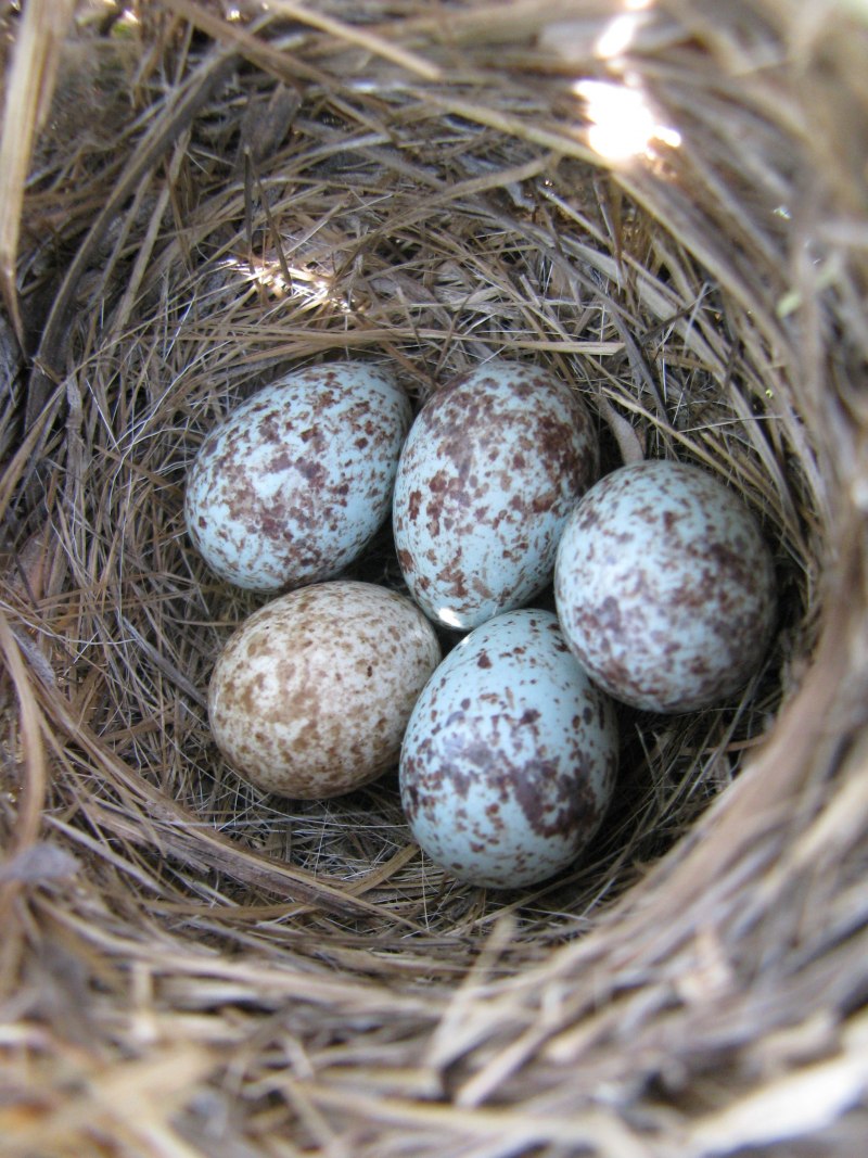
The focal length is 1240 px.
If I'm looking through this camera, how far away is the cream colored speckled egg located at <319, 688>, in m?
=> 0.091 meters
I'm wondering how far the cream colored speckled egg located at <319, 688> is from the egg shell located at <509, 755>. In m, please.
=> 0.016 meters
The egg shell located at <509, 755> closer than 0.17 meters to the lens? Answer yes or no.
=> yes
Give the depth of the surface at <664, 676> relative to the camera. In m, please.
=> 0.082 meters
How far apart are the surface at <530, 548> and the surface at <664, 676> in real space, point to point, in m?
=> 0.016 meters
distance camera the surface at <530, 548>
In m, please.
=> 0.093 meters
